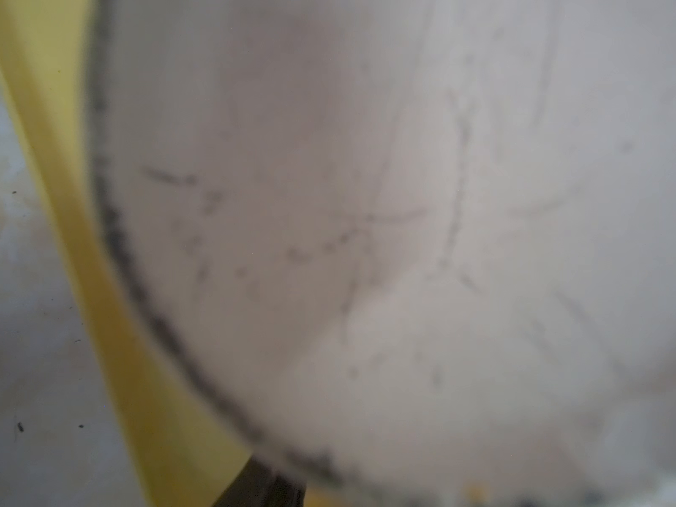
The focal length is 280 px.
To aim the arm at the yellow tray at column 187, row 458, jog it 0.07 m to the left and 0.04 m down.
